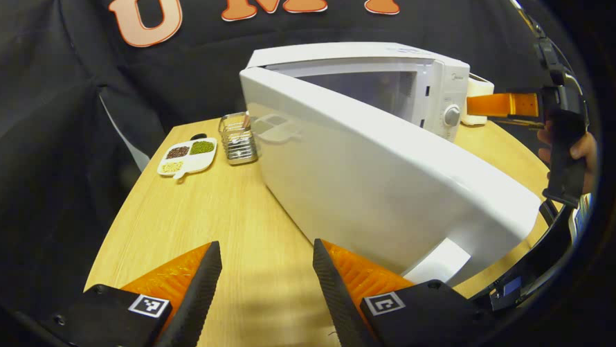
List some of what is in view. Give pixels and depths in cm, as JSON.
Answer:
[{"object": "open door", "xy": [373, 176], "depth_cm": 13.3}]

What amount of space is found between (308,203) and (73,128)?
2.894 ft

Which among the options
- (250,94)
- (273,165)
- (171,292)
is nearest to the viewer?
(171,292)

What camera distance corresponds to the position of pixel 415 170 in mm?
102

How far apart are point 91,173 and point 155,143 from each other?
38.5 cm

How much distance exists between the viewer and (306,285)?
10.80 inches

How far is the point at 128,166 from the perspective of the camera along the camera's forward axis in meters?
0.829

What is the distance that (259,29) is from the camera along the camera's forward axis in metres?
0.581

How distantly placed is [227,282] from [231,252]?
0.196ft

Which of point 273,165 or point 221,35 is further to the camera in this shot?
point 221,35

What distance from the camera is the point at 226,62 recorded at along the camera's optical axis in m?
0.657

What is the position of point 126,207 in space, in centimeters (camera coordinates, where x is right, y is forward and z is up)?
(-41.3, 38.3, -10.6)

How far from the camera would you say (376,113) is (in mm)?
138

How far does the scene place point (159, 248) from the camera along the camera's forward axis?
0.309m

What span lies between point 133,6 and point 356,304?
995mm

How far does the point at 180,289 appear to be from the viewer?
7.9cm

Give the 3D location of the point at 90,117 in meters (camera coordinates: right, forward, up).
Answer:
(-0.857, 0.531, 0.235)
